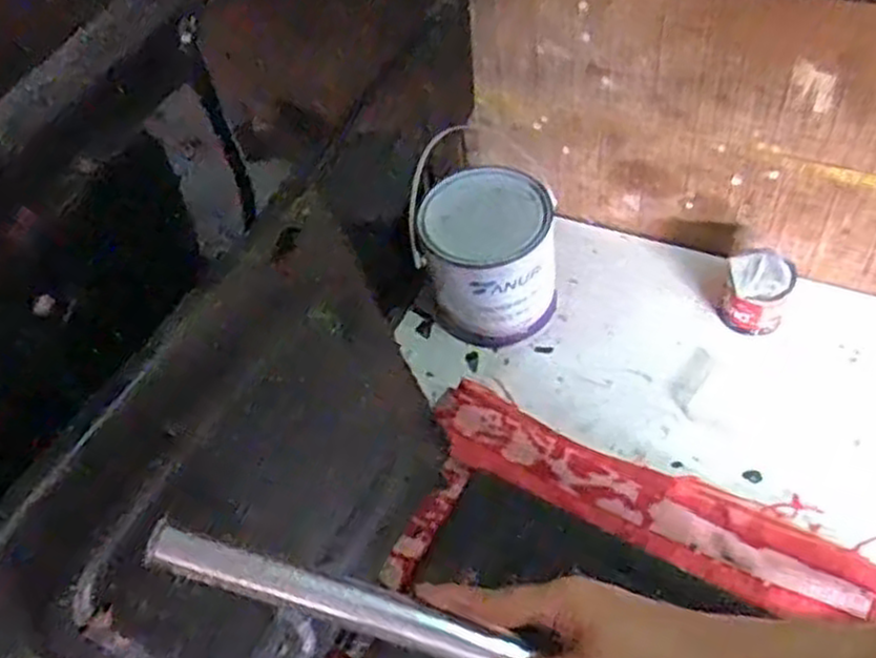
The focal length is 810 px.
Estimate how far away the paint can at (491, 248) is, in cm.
93.7
